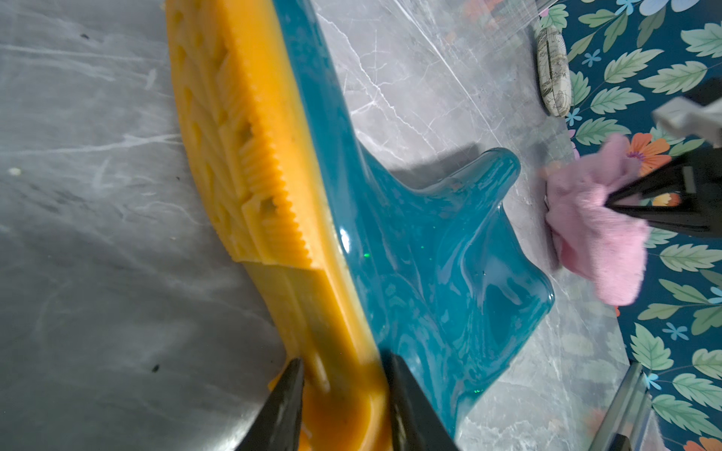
- Tell me the gap between the fingertips and the pink cloth near (600, 238). In cm, please.
- around 32.8 cm
